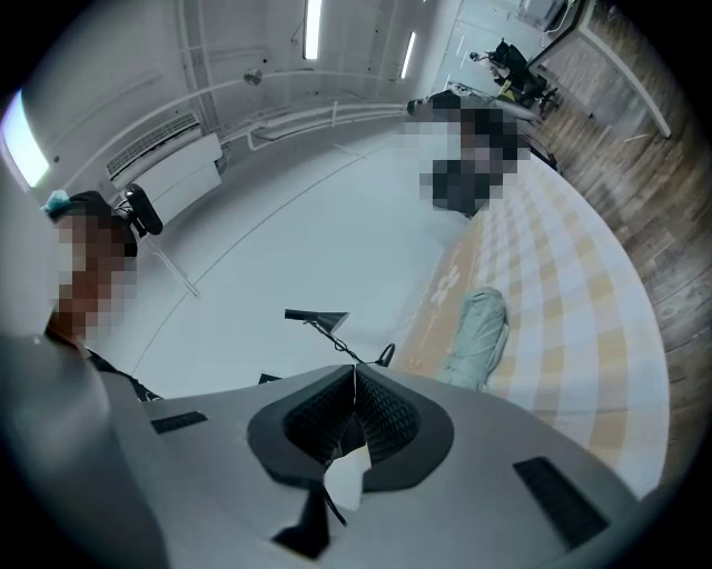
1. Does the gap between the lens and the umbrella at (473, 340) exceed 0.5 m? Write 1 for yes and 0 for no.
0
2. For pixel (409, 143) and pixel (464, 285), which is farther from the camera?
Pixel (409, 143)
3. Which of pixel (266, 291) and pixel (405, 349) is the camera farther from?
Pixel (266, 291)
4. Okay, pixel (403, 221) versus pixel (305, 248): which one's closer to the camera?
Pixel (305, 248)
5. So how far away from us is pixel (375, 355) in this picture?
Approx. 1.016 m
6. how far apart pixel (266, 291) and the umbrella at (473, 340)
Approx. 1.200 m
